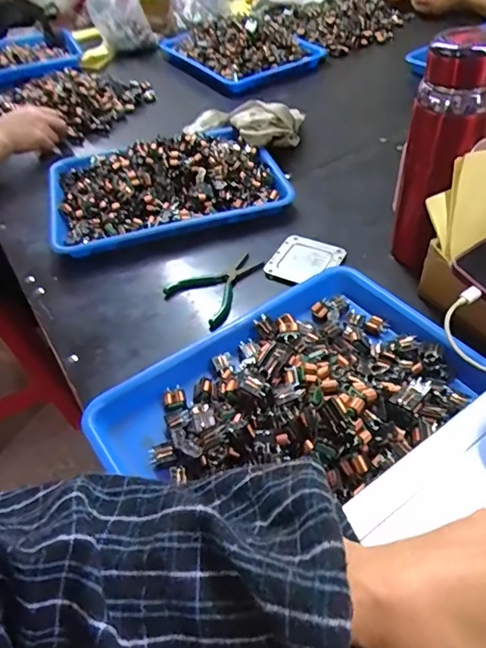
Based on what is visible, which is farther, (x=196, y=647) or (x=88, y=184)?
(x=88, y=184)

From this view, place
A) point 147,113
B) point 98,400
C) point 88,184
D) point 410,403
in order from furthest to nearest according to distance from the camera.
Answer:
point 147,113 → point 88,184 → point 98,400 → point 410,403

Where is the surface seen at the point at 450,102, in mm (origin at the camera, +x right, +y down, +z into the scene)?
(197, -211, 468)

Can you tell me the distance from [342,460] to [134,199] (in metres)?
0.469

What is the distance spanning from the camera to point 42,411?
1.300 metres

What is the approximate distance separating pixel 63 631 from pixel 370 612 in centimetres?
12.4

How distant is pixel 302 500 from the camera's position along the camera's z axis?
0.209 meters

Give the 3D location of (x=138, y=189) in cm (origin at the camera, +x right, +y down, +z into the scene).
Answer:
(-14.5, -18.6, 68.0)

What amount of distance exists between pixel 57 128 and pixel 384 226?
0.590 meters

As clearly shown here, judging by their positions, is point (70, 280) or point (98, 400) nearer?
point (98, 400)

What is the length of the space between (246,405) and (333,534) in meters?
0.230

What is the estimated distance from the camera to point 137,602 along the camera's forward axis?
20.5cm

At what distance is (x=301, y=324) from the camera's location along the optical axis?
0.523 m

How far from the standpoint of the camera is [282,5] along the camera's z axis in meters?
1.295

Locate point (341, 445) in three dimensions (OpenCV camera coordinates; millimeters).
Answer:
(70, 87, 353)

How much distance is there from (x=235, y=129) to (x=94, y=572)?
75.4 cm

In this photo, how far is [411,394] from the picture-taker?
37.1 cm

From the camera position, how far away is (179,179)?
0.688 metres

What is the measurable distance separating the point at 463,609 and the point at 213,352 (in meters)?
0.344

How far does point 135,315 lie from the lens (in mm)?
582

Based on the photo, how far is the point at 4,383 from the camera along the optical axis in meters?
1.384

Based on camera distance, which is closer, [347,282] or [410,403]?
[410,403]

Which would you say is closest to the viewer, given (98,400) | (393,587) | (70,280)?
(393,587)
